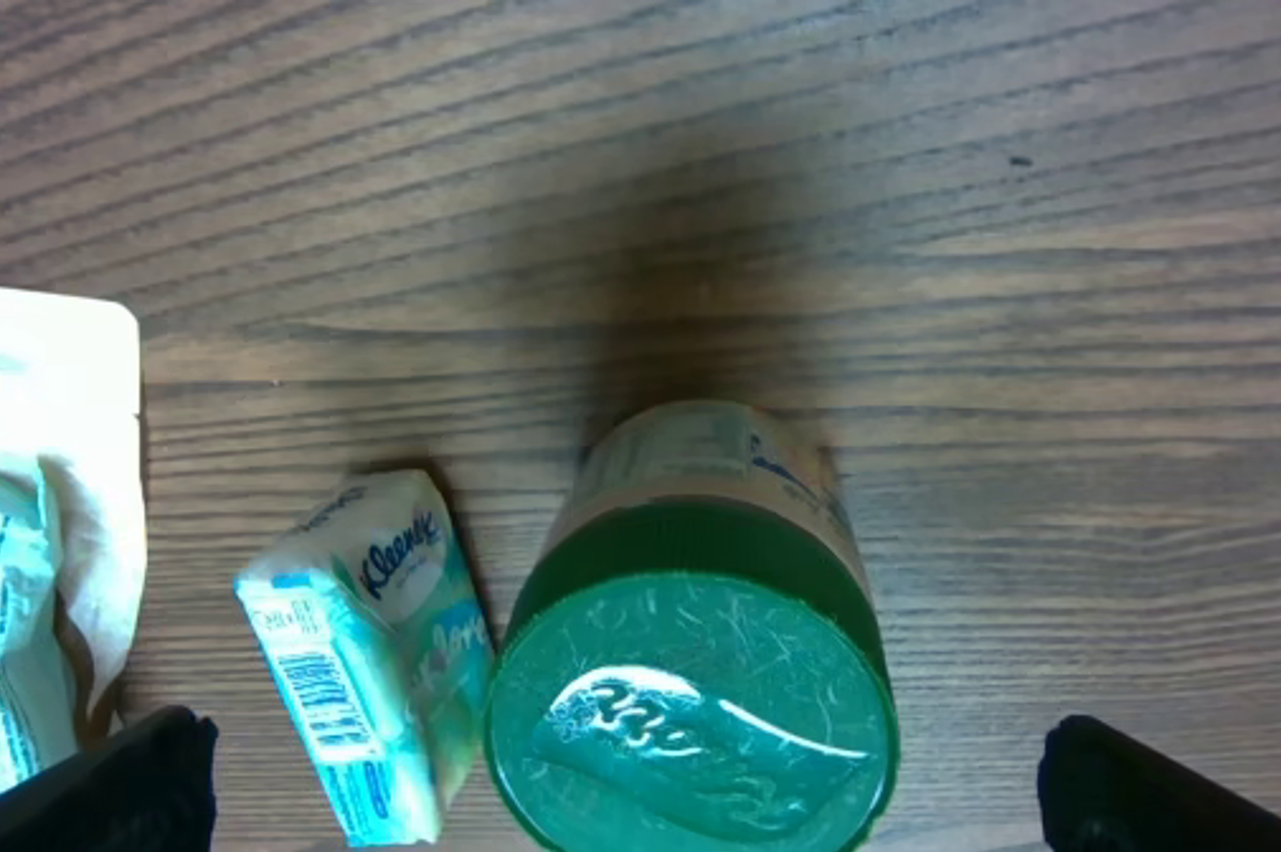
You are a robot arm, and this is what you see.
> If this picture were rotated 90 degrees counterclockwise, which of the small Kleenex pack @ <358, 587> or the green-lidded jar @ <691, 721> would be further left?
the small Kleenex pack
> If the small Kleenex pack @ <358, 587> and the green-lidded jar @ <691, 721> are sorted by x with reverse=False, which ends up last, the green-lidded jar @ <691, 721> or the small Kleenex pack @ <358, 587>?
the green-lidded jar
